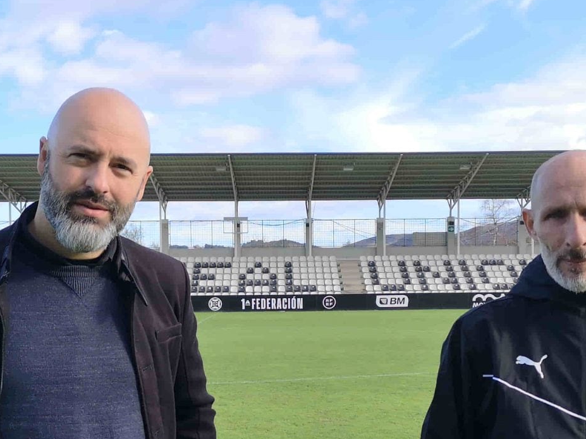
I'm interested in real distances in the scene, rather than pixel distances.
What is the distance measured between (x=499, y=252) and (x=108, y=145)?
4452cm

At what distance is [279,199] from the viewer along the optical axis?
44033mm

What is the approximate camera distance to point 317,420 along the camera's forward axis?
8478 millimetres

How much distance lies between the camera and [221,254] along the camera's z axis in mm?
44118

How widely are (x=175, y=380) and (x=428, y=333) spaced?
741 inches

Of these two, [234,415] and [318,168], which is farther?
[318,168]

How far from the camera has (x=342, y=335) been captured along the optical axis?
20592 millimetres

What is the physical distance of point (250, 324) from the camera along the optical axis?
25.4 m

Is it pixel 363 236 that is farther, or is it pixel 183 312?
pixel 363 236

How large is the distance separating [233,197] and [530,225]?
132ft

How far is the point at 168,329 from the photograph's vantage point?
6.76 feet

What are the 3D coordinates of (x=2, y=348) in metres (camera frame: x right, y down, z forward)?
(-0.66, 0.29, 1.79)

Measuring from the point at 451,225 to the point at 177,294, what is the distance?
139ft

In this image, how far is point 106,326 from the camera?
1.92m

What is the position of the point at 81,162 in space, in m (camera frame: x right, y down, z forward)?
(-0.50, -0.13, 1.94)

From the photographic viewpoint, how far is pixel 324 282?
4107cm

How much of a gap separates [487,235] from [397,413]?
39.4 m

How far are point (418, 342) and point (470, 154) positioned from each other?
20.8 m

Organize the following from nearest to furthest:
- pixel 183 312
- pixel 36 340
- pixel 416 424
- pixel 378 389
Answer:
pixel 36 340 → pixel 183 312 → pixel 416 424 → pixel 378 389

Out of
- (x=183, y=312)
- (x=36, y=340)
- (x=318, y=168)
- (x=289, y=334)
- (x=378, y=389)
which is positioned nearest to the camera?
(x=36, y=340)

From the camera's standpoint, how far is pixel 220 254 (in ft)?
145

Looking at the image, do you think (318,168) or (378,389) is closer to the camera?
(378,389)

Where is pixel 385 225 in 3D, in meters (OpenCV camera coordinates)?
(5.00, 0.38, 43.68)
